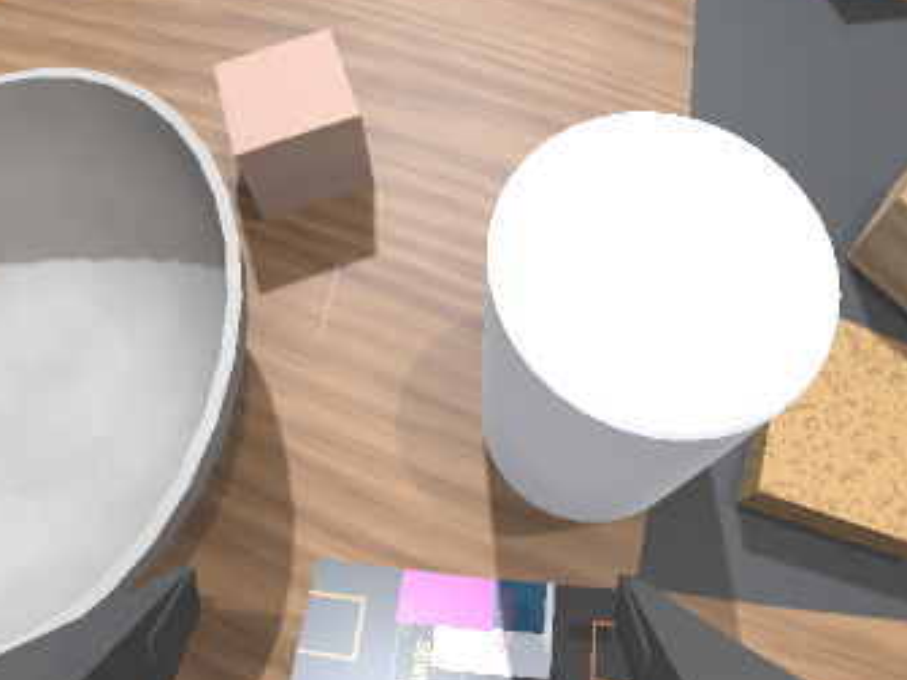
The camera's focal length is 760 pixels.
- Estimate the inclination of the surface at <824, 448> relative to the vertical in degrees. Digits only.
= 74
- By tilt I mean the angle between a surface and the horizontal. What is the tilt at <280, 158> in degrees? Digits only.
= 90
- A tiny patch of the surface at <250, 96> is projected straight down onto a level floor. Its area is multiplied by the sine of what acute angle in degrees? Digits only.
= 90
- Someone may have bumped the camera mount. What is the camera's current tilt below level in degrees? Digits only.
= 69
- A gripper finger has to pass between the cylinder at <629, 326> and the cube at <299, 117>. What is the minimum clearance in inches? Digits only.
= 2.4
